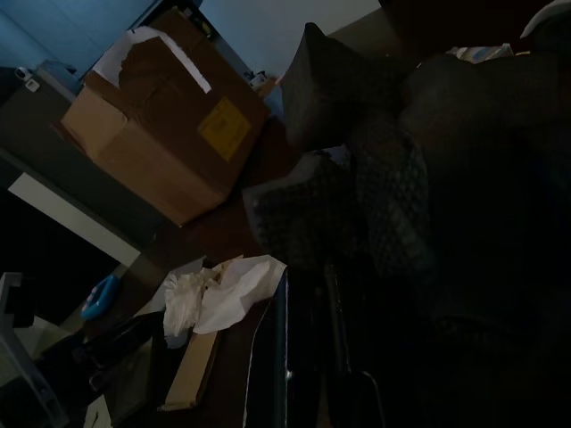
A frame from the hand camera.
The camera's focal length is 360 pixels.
### How much distance separates the camera from pixel (548, 341)? Use inches. Leave out the unit.
3.2

### So which is further, pixel (376, 241) or pixel (213, 306)?
pixel (213, 306)

### I need to know: is pixel (235, 168) nearer the camera than pixel (248, 259) is? True or false?
False

